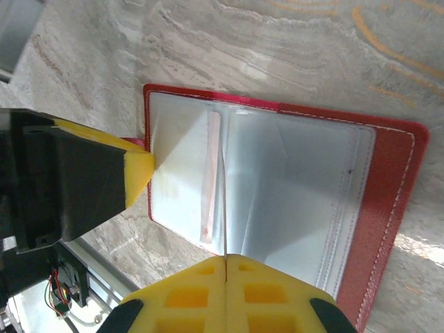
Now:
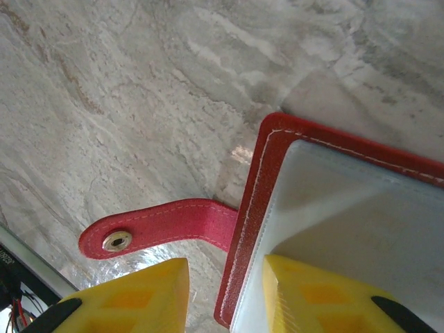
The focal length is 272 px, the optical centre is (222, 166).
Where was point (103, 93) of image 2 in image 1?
[92, 97]
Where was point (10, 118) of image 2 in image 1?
hidden
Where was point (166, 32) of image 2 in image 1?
[111, 62]
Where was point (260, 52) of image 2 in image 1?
[139, 62]
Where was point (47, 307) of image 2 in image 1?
[73, 269]
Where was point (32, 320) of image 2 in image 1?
[64, 288]
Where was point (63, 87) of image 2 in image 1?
[77, 99]
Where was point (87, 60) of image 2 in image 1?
[85, 82]
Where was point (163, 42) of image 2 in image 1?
[110, 66]
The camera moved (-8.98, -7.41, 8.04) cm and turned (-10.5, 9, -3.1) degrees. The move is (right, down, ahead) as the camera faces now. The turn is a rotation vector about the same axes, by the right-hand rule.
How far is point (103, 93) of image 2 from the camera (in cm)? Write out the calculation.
Same point in image 1: (92, 97)
Lens distortion: small
Corrected for the turn = (92, 97) rotated by (10.5, -9, 3.1) degrees = (28, 21)
Disparity in x = 28 - 103 = -75 px
Pixels from centre = 28 - 222 = -194 px
Depth = (focal length * move right - pixels from centre * move ahead) / disparity = (272 * (-8.98) - (-194) * 8.04) / (-75) = (-2442.56 - (-1559.76)) / (-75) = -882.8 / (-75) = 11.8 cm
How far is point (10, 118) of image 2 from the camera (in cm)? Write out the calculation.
Same point in image 1: hidden, so can't triangulate
Estimated depth ~ 16.8 cm
